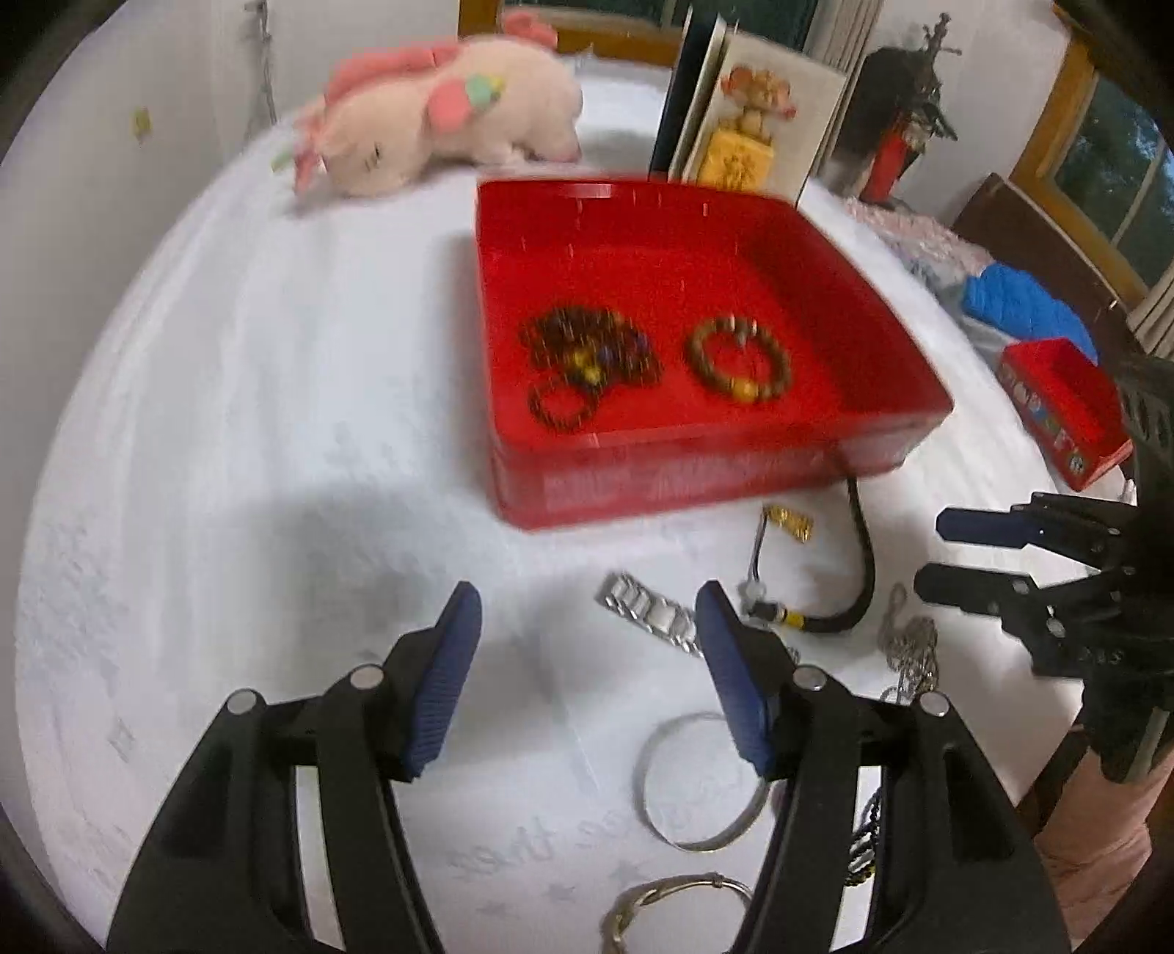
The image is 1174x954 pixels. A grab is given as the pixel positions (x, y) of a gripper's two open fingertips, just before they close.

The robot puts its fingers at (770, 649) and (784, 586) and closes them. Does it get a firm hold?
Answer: Yes

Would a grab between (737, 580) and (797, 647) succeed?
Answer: No

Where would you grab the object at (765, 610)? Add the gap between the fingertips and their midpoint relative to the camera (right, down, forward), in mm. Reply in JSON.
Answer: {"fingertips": [[775, 639], [783, 597]], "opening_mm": 22, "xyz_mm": [89, 63, 191]}

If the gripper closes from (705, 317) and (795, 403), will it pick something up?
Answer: Yes

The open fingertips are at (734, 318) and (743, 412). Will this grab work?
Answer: Yes

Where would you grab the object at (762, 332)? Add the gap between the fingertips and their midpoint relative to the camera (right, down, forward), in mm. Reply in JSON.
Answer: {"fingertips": [[672, 340], [798, 378]], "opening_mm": 89, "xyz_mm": [96, -80, 272]}

